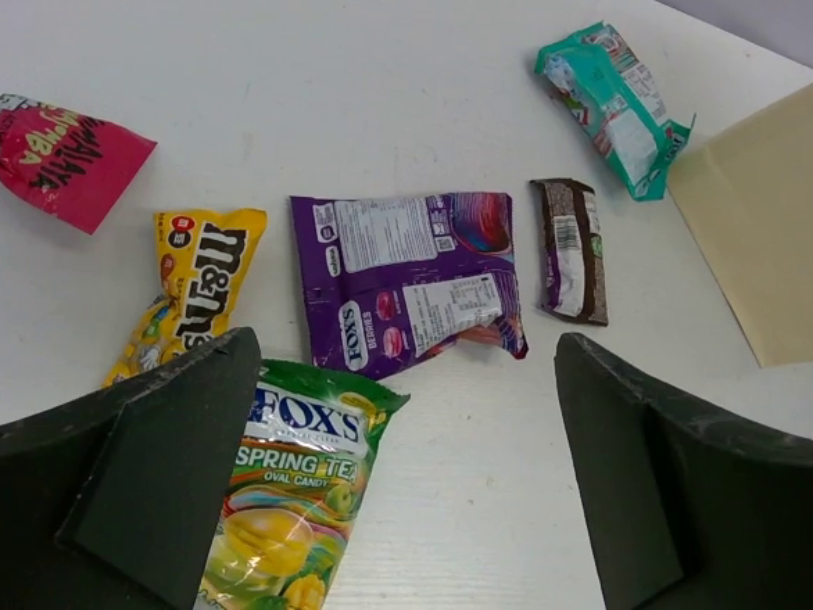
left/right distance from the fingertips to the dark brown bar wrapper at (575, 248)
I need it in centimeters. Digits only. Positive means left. -12.2
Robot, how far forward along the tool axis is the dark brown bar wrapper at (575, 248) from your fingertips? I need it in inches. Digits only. 8.2
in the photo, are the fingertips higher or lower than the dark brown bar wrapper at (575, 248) lower
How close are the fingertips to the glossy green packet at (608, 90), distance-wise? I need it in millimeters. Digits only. 405
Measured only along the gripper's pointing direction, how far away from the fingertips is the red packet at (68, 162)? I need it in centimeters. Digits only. 15.6
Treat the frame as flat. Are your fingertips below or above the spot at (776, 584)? above
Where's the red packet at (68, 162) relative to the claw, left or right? left
